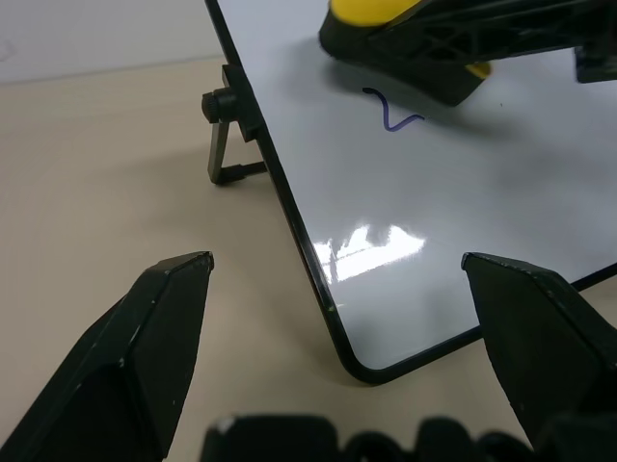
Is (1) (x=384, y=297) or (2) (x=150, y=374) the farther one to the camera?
(1) (x=384, y=297)

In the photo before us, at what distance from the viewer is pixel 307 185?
15.8 cm

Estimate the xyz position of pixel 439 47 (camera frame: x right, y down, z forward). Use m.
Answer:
(0.046, -0.066, 0.133)

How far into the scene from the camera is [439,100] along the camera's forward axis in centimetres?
17.9

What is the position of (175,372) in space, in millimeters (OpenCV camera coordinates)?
(-27, 28, 76)

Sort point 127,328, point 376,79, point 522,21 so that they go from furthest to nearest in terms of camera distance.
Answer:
1. point 376,79
2. point 522,21
3. point 127,328

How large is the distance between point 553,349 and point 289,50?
15.9 cm

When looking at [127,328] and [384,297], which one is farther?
[384,297]

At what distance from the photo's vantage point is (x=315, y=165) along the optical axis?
0.161 meters

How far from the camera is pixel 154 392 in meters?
0.067

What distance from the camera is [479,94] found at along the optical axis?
0.605ft

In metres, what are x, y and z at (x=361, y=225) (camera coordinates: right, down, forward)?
(0.022, -0.003, 0.157)

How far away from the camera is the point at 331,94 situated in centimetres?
17.2

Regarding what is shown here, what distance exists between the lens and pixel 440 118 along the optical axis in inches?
7.03

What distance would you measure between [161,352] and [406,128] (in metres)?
0.146

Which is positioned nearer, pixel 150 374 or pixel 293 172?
pixel 150 374

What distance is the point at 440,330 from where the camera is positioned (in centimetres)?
14.9

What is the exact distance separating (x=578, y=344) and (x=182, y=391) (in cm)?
7.5

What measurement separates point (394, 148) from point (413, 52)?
0.042 m

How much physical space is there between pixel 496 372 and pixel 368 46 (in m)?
0.121

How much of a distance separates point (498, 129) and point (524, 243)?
0.057 m

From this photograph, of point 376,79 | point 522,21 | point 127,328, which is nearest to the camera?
point 127,328

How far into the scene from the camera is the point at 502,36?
4.97 inches
